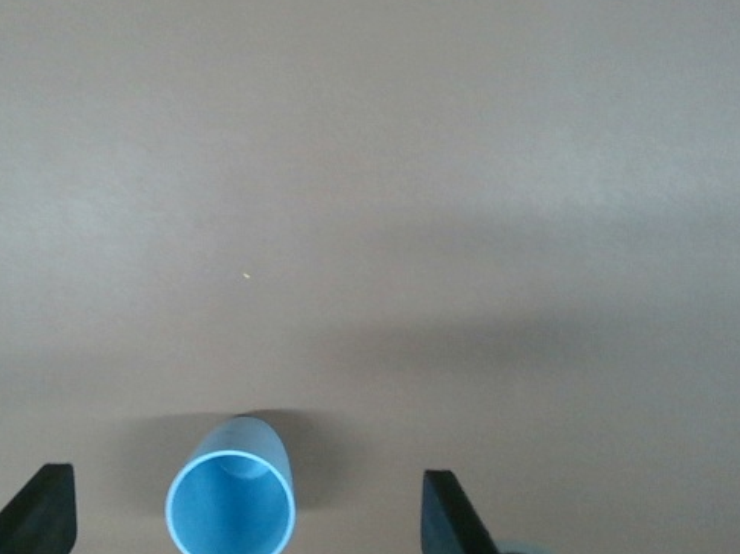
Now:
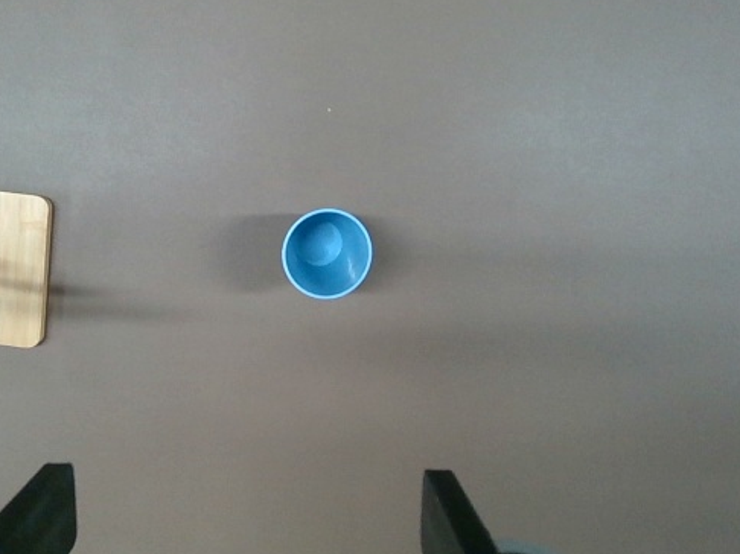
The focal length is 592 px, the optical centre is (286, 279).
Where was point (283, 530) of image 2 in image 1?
out of view
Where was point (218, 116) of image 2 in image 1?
[101, 291]
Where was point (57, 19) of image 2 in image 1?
out of view
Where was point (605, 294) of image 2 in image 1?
[643, 491]
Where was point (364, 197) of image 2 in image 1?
[302, 383]
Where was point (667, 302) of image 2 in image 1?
[733, 497]
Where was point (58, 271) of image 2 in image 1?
out of view
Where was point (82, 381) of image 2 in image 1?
out of view
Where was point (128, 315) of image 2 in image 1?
hidden
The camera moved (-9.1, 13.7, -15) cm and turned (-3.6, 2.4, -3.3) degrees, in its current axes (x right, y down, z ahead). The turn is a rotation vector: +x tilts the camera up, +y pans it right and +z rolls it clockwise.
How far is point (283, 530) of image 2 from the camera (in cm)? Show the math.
Same point in image 1: out of view, so can't triangulate
Estimated depth ≈ 66.8 cm
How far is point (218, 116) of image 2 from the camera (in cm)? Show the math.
Same point in image 1: (101, 291)
Lens distortion: small
Without the rotation = (101, 291) rotated by (3.6, -2.4, 3.3) degrees = (74, 242)
Disparity in x = 74 - 218 = -144 px
Pixels from centre = 74 - 286 = -212 px
Depth = (focal length · move right - pixels from centre · move ahead) / disparity = (592 · (-9.1) - (-212) · (-15)) / (-144) = (-5387.2 - 3180) / (-144) = -8567.2 / (-144) = 59.5 cm
